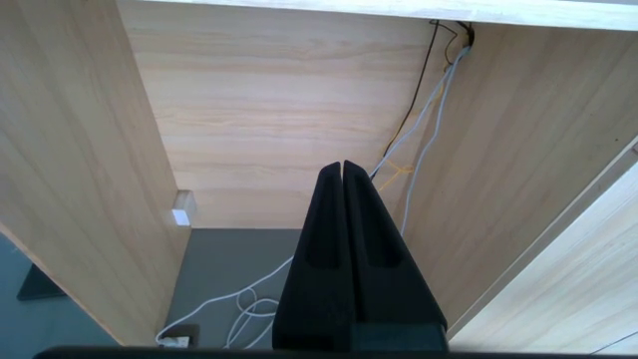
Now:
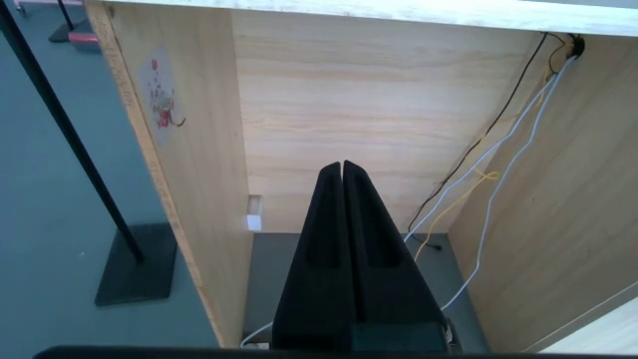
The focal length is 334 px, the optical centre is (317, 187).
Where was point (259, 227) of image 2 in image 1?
[188, 223]
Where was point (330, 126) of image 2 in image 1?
[243, 119]
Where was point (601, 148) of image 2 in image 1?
[484, 137]
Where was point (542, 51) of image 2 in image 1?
[438, 42]
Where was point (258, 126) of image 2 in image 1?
[172, 120]
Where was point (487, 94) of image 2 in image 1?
[395, 86]
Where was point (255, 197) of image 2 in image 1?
[183, 193]
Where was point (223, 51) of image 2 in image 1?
[97, 44]
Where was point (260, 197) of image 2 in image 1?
[189, 193]
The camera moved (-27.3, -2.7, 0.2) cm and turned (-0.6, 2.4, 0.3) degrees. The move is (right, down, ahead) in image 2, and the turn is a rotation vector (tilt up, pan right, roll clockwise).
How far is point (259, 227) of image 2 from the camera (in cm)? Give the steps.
Match in image 1: (188, 223)
Lens distortion: small
Without the rotation = (188, 223) rotated by (0.6, -2.4, -0.3) degrees = (172, 221)
Shift in x = 172 - 259 = -87 px
Pixels from centre = 172 - 317 = -145 px
Depth = (focal length * move right - pixels from centre * move ahead) / shift = (334 * (-27.3) - (-145) * 0.2) / (-87) = (-9118.2 - (-29)) / (-87) = -9089.2 / (-87) = 104.5 cm
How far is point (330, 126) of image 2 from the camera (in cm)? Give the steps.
Match in image 1: (243, 119)
Lens distortion: small
Without the rotation = (243, 119) rotated by (0.6, -2.4, -0.3) degrees = (228, 115)
Shift in x = 228 - 330 = -102 px
Pixels from centre = 228 - 317 = -89 px
Depth = (focal length * move right - pixels from centre * move ahead) / shift = (334 * (-27.3) - (-89) * 0.2) / (-102) = (-9118.2 - (-17.8)) / (-102) = -9100.4 / (-102) = 89.2 cm
